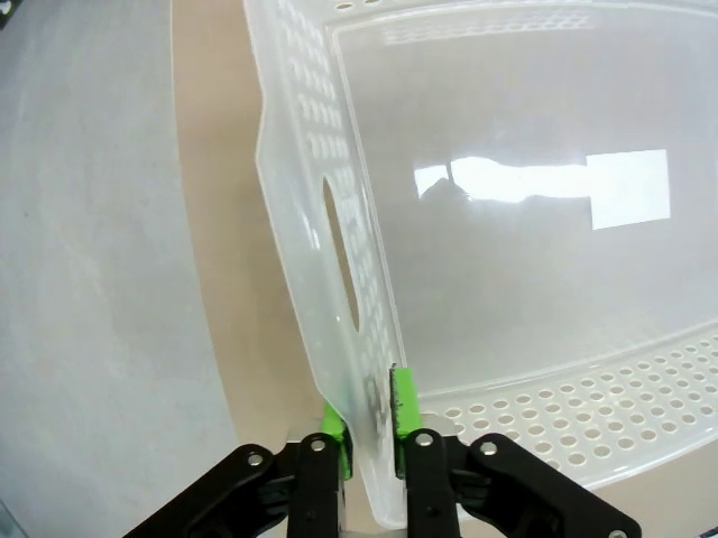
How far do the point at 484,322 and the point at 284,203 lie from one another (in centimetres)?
12.1

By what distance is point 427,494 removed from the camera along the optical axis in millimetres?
79

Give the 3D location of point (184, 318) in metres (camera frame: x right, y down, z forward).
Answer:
(-0.513, 0.132, 1.118)

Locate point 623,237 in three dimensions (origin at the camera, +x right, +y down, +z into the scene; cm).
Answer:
(13.0, -1.8, 17.0)

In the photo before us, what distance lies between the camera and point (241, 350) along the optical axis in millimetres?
203

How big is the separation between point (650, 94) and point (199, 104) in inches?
8.61

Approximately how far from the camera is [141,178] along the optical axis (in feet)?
3.34

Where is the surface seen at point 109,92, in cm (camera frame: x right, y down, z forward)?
(-73.5, -53.5, 95.5)

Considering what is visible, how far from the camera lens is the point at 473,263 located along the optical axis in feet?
0.59

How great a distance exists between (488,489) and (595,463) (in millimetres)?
82

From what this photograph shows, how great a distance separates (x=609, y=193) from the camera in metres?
0.17

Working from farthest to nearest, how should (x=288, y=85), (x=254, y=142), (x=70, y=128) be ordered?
1. (x=70, y=128)
2. (x=254, y=142)
3. (x=288, y=85)

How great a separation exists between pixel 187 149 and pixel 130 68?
1.09 meters

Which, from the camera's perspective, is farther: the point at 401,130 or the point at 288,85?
the point at 401,130

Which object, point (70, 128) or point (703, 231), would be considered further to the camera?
point (70, 128)

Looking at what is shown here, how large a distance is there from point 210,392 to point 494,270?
46.95 inches

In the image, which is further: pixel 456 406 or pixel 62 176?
pixel 62 176

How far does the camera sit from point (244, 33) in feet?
0.52

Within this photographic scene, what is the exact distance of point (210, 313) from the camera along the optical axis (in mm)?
198

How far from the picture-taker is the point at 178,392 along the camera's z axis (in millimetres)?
1195

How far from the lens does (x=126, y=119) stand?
97.5cm

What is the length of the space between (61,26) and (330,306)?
59.24 inches

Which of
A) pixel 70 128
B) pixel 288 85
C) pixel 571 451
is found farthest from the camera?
pixel 70 128
